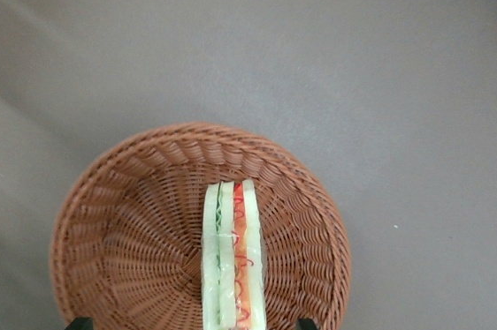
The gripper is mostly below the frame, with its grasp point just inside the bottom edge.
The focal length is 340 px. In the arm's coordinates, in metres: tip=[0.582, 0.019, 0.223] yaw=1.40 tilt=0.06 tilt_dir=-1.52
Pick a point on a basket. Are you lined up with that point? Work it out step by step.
Basket: pixel (114, 262)
Spot straight below the gripper: (215, 249)
Offset right in the picture ≈ -0.117 m
Offset up in the picture ≈ -0.037 m
Picture right, in the arm's axes = (cos(yaw), sin(yaw)) = (cos(1.40), sin(1.40)) = (0.170, 0.985)
Picture up, in the arm's axes = (-sin(yaw), cos(yaw)) = (-0.985, 0.170)
Move = offset right · picture right + offset up · picture up = -0.117 · (0.170, 0.985) + (-0.037) · (-0.985, 0.170) = (0.017, -0.122) m
Goal = tip + move = (0.582, 0.019) + (0.017, -0.122) = (0.599, -0.103) m
Length of the move = √(0.017² + (-0.122)²) = 0.123 m
Lined up (within 0.02 m)? 0.123 ≥ 0.02, so no
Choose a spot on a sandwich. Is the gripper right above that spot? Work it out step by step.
Sandwich: pixel (235, 262)
Spot straight below the gripper: (215, 249)
Offset right in the picture ≈ 0.017 m
Offset up in the picture ≈ -0.008 m
Picture right, in the arm's axes = (cos(yaw), sin(yaw)) = (cos(1.40), sin(1.40)) = (0.170, 0.985)
Picture up, in the arm's axes = (-sin(yaw), cos(yaw)) = (-0.985, 0.170)
Move = offset right · picture right + offset up · picture up = 0.017 · (0.170, 0.985) + (-0.008) · (-0.985, 0.170) = (0.011, 0.015) m
Goal = tip + move = (0.582, 0.019) + (0.011, 0.015) = (0.593, 0.034) m
Length of the move = √(0.011² + 0.015²) = 0.019 m
Lined up (within 0.02 m)? 0.019 < 0.02, so yes
